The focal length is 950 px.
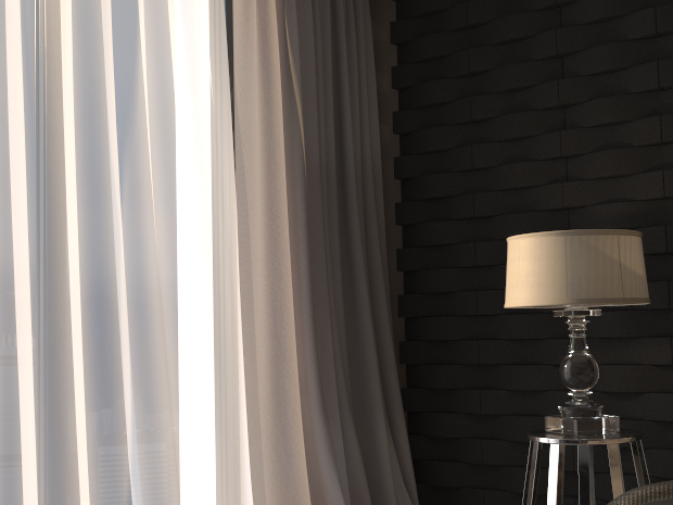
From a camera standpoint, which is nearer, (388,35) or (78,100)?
(78,100)

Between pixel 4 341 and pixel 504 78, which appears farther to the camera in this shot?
pixel 504 78

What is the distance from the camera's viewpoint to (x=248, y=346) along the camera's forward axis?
3374mm

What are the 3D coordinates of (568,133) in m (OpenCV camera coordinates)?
(0.89, -0.46, 3.61)

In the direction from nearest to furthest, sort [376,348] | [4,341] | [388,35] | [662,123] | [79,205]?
[4,341] → [79,205] → [662,123] → [376,348] → [388,35]

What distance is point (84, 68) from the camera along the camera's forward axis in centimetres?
283

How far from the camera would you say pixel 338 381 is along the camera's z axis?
3693 mm

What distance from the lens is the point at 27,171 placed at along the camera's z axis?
2653 millimetres

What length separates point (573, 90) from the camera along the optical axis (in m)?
3.61

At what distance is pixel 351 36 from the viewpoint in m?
4.12

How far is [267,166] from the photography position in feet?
11.6

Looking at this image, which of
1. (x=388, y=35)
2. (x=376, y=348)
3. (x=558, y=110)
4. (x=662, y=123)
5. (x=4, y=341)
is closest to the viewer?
(x=4, y=341)

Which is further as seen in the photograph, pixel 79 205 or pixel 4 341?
pixel 79 205

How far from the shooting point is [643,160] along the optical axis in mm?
3435

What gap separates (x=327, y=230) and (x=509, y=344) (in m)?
0.85

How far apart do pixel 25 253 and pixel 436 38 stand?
2.14m

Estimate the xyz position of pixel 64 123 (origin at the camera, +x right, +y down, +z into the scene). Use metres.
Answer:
(-0.74, -0.35, 2.66)

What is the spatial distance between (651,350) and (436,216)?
1.09 meters

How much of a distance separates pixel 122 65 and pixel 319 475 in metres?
1.60

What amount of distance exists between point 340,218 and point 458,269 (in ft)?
1.75

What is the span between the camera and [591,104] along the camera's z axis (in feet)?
11.7

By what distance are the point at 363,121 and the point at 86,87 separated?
61.4 inches

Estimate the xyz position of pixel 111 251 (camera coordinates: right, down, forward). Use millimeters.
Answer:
(-649, -3, 2805)
